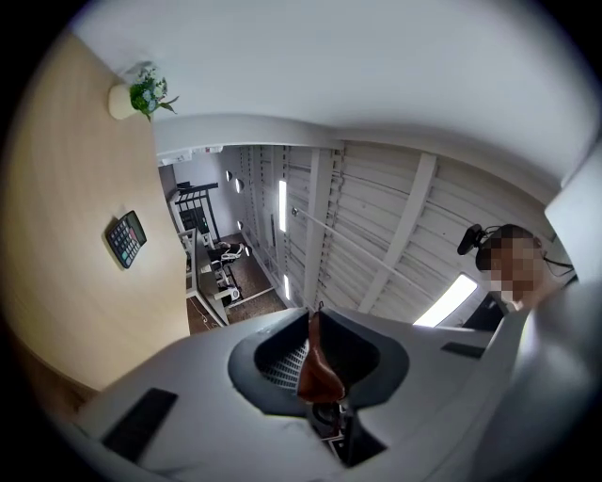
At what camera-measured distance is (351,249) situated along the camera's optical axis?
2585 millimetres

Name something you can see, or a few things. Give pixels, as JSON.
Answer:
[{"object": "small smooth brown scrap", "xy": [318, 372]}]

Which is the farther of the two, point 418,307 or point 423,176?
point 418,307

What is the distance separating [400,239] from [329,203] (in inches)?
59.40

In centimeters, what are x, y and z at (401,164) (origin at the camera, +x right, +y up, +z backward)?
(108.3, 87.0, -145.7)

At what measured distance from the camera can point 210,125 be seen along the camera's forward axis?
0.91 meters

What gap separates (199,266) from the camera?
3.778ft

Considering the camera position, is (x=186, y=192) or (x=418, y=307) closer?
(x=418, y=307)

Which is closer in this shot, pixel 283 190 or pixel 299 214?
pixel 283 190

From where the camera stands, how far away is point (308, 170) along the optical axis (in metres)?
2.83

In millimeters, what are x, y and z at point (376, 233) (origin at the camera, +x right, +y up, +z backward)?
(982, 25, -2051)

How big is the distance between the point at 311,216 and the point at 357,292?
1.81 meters

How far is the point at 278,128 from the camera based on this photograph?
1.29 m

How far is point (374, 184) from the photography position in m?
1.84

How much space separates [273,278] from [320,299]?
2.00m

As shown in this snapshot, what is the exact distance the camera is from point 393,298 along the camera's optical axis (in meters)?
2.06

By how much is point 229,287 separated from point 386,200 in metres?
3.74

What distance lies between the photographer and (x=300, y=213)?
11.349 ft
